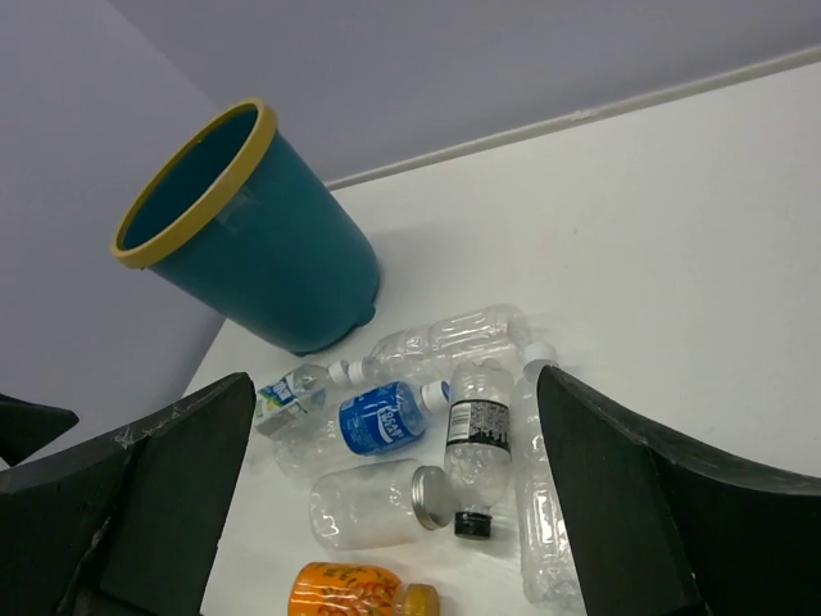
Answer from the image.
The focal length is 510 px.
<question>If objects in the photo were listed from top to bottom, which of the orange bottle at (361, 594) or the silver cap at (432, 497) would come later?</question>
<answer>the orange bottle</answer>
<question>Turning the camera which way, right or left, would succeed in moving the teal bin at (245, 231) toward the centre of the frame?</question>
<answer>left</answer>
